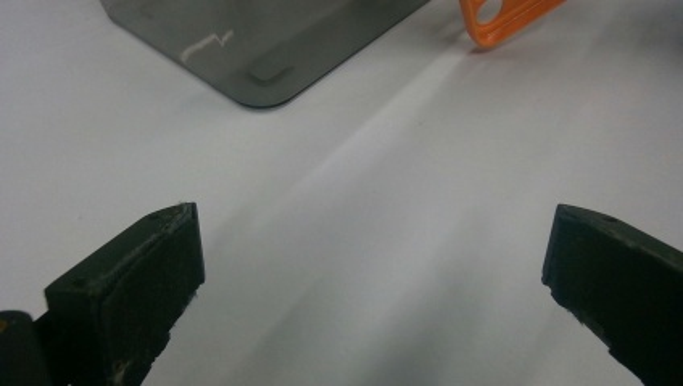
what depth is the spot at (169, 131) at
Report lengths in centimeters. Its depth is about 17.5 centimeters.
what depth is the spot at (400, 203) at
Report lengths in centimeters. Its depth is about 15.3 centimeters.
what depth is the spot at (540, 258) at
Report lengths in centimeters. Its depth is about 13.9 centimeters.
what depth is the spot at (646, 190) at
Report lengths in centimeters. Its depth is about 16.0 centimeters.
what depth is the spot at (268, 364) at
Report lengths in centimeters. Its depth is about 11.6 centimeters.
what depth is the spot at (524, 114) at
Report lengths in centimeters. Its depth is about 18.7 centimeters.
